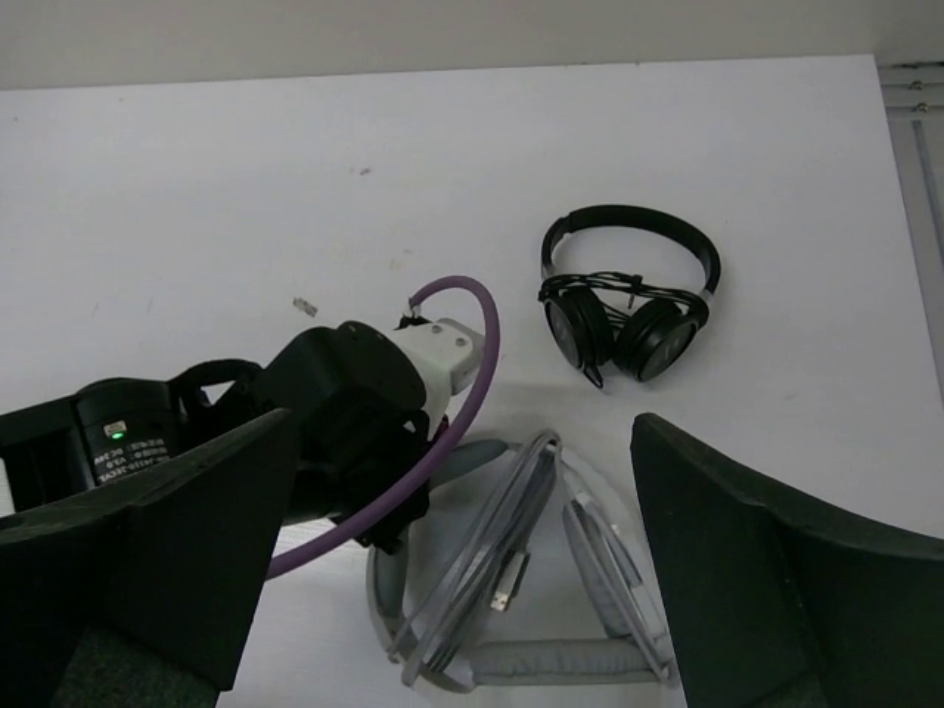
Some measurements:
**Current distance from fingertips to the headphones at (590,664) (inches)? Don't guess: give 'not visible' if it isn't shown.**
about 11.0 inches

